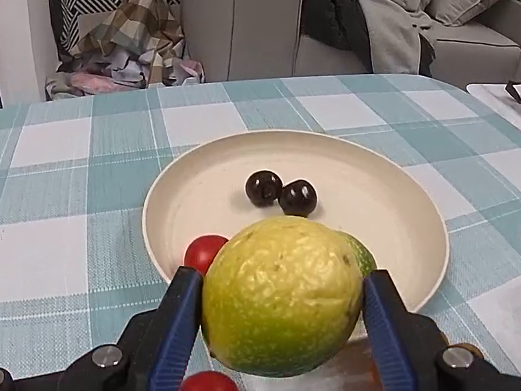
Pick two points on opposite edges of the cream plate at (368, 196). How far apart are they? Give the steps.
True size ≈ 19.8 cm
Opposite edges: (147, 195), (446, 231)
Size in pixels = √((446 - 147)² + (231 - 195)²) = 301 px
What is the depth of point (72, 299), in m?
0.21
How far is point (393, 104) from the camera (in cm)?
46.9
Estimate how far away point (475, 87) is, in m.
0.82
